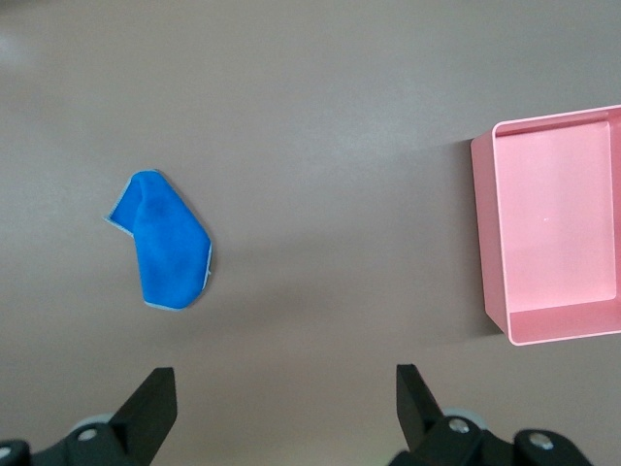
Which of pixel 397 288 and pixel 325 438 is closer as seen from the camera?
pixel 397 288

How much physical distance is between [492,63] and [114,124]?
61.5cm

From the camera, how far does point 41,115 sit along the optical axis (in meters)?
0.617

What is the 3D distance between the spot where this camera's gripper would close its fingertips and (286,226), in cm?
47.2

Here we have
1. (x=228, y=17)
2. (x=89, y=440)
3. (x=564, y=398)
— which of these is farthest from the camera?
(x=564, y=398)

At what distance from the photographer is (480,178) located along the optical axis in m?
0.576

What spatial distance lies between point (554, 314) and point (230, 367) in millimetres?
554

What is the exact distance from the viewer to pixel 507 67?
1.913ft

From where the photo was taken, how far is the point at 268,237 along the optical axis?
63.2 centimetres

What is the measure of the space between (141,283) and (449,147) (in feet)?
1.868

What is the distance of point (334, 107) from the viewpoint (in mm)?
600

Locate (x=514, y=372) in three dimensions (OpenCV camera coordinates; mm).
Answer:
(353, 241, 651)

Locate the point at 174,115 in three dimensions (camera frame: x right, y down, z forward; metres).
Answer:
(-0.226, -0.195, 0.610)

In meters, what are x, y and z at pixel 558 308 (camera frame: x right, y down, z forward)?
(0.411, 0.123, 0.622)

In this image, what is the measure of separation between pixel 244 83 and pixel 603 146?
58.3 centimetres

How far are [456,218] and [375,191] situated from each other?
0.142 m

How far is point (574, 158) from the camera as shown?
59.9 centimetres

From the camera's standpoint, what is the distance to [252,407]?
2.217 feet

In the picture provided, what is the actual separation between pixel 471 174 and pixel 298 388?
472mm

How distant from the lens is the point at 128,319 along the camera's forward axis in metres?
0.662

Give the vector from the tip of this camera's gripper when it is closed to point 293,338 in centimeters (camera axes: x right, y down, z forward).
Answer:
(-2.3, 12.1, 49.1)

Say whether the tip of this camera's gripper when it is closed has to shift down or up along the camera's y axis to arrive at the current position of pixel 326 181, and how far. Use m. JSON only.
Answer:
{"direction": "up", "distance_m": 0.147}

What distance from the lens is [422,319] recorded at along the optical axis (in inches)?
25.32

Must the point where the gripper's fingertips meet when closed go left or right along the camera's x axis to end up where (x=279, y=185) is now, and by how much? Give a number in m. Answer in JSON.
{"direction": "left", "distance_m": 0.044}

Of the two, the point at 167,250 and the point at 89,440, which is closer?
the point at 89,440

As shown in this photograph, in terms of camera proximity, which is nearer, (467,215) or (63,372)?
(467,215)

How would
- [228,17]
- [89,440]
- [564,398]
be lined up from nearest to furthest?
[89,440], [228,17], [564,398]
